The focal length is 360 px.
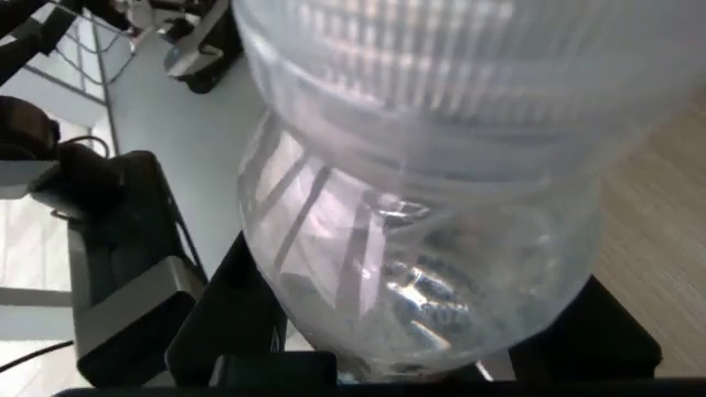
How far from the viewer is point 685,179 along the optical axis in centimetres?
29.3

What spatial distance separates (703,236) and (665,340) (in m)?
0.09

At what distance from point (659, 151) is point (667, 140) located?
1.2 cm

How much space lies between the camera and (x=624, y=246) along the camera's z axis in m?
0.30

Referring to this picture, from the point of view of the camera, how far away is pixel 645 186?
305 mm

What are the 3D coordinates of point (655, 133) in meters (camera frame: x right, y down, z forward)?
(0.266, -0.056, 0.312)

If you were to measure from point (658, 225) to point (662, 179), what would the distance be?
41mm

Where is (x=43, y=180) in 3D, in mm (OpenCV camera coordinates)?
(-326, -18, 377)

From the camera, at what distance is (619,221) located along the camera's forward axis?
30.7 cm

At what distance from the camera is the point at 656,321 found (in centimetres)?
27.5

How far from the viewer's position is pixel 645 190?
0.998ft

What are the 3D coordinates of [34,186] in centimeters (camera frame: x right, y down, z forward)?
(-33.4, -1.1, 37.6)

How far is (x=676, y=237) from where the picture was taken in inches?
11.21

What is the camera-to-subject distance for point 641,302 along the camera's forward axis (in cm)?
28.3

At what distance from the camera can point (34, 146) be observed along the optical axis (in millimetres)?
361
